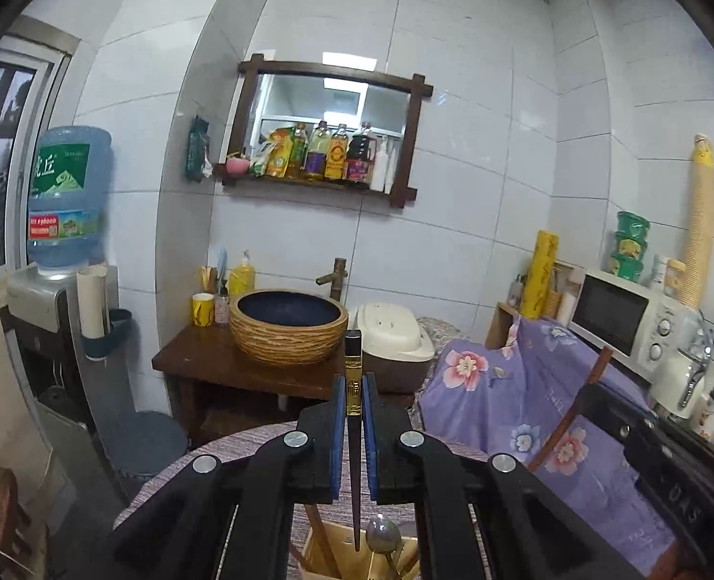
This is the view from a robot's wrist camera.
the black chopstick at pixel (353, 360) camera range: 11.6cm
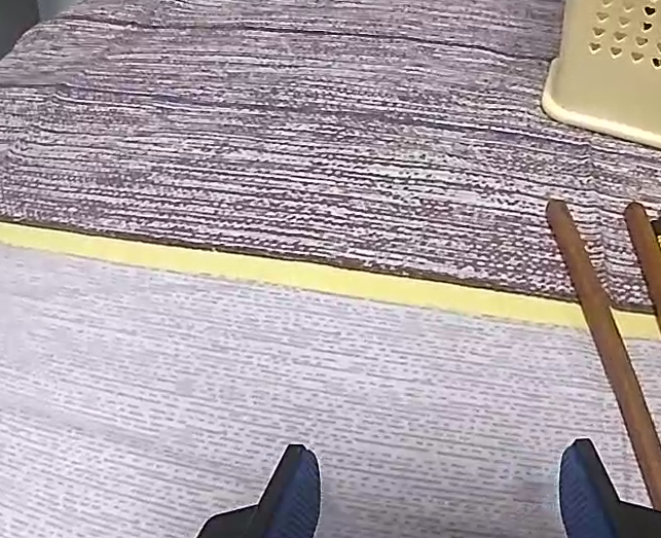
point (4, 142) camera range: 26.2cm
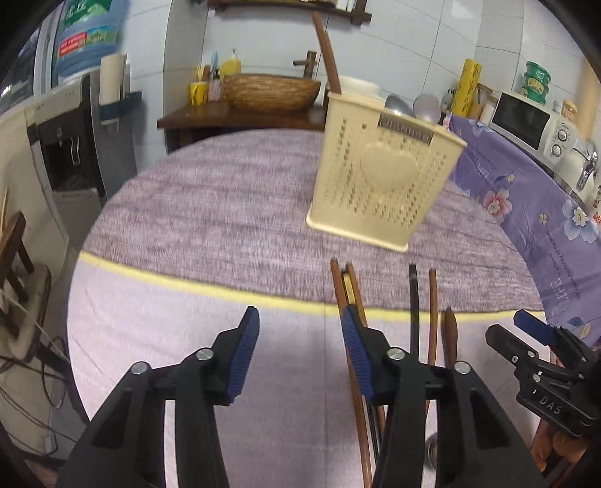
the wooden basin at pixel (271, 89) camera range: 61.8cm
